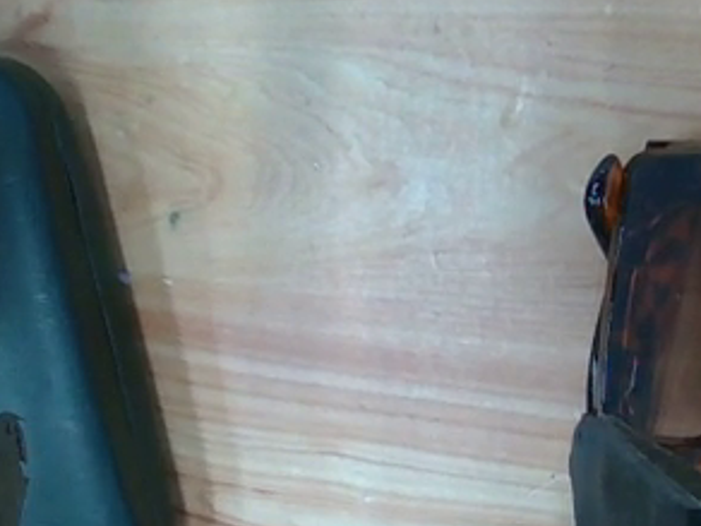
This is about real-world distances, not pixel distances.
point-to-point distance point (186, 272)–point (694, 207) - 0.136 meters
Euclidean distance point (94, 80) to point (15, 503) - 0.158 meters
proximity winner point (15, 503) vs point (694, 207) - point (15, 503)
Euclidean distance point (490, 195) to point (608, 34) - 0.043 meters
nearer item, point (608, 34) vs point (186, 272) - point (608, 34)
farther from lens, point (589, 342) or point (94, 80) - point (94, 80)
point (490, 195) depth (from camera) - 0.238 meters
